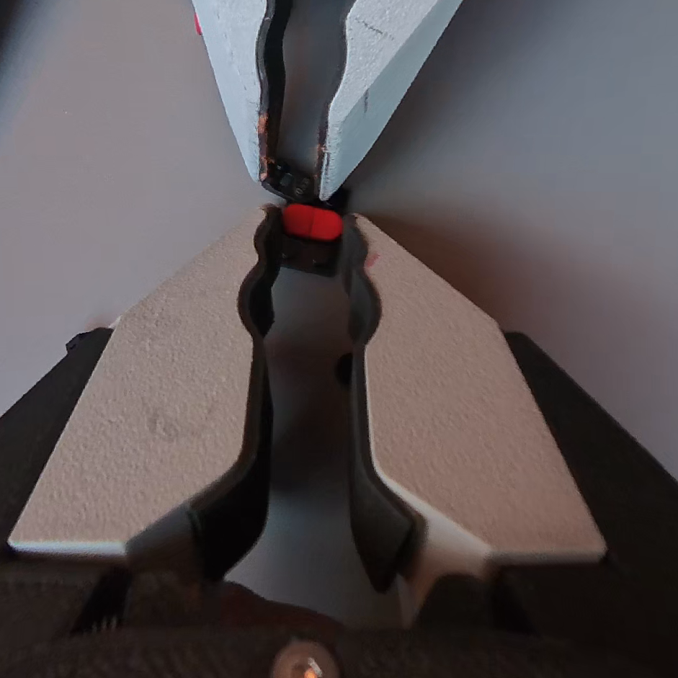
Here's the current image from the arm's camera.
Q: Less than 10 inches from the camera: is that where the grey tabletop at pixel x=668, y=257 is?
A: yes
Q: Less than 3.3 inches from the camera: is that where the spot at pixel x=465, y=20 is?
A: no
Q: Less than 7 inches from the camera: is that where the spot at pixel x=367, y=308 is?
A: yes
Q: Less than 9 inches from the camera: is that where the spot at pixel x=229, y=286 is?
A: yes
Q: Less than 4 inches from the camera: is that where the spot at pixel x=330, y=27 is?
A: no
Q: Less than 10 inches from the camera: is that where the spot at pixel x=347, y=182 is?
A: yes
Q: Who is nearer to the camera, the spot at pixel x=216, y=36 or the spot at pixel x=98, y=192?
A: spot at pixel x=216, y=36
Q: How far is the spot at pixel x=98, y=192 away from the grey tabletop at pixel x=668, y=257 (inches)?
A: 6.1
